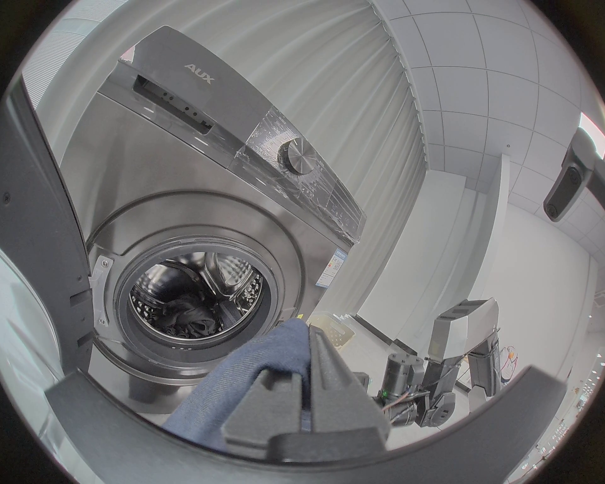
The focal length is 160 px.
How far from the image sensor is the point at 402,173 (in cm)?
166.5

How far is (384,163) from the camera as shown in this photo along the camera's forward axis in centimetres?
134.3

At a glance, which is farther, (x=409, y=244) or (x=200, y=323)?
(x=409, y=244)

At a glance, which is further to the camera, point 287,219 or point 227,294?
point 227,294

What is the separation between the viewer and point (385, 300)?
2203 mm

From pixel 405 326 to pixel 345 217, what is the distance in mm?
2463

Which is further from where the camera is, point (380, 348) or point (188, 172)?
point (380, 348)

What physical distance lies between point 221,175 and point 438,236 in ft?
9.283

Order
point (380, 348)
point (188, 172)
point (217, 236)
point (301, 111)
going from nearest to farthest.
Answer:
point (188, 172), point (217, 236), point (301, 111), point (380, 348)

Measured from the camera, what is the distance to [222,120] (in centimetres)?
15.8

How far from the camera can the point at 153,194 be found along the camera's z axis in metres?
0.153

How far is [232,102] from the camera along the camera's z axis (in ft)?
0.520

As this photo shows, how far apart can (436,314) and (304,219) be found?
260.6cm

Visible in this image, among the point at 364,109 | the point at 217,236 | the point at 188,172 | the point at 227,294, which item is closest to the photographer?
the point at 188,172

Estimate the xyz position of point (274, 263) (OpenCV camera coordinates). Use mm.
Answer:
(-54, 44, 318)

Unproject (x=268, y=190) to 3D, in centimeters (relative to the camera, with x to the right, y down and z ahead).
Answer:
(-5.2, -7.8, 24.1)

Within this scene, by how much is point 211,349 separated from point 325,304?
1.467 metres

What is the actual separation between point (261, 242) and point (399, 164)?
190.6 centimetres

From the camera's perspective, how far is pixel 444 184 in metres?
2.109

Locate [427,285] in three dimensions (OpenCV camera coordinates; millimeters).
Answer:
(1794, 635, 1946)

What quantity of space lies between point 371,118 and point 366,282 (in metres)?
1.940

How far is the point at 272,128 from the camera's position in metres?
0.206

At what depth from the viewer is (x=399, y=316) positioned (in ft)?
6.644
